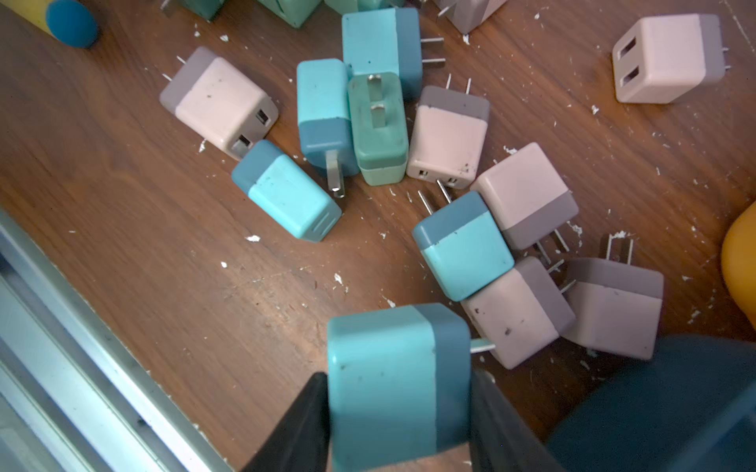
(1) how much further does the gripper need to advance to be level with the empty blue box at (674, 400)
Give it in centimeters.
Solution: 1.2
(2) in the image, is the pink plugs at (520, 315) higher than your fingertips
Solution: yes
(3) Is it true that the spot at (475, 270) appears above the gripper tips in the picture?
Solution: yes
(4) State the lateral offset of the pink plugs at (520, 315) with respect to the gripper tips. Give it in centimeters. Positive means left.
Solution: -7.1
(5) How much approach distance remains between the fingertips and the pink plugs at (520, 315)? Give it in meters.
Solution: 0.053
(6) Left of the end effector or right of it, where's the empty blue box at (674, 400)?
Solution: right
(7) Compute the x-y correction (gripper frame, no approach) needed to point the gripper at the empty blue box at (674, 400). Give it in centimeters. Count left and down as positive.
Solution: [-12.4, 2.4]
